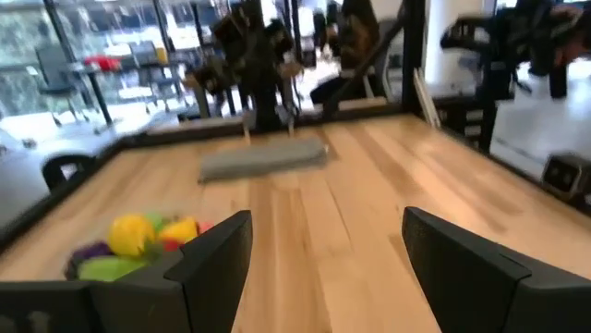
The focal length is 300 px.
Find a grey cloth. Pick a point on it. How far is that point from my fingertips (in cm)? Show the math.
Where the fingertips would meet: pixel (326, 222), depth ≈ 11.0 cm
Grey cloth: pixel (259, 160), depth ≈ 55.2 cm
Ahead = object depth - fingertip depth = 55.2 - 11.0 = 44.2 cm
Right of the fingertips ≈ -8.1 cm
Down from the fingertips ≈ -3.6 cm
Straight-line distance = √(ahead² + right² + down²) = √(44.2² + (-8.1)² + (-3.6)²) = 45.1 cm
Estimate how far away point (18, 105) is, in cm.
371.2
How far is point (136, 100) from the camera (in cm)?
377.1
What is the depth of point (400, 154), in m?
0.553
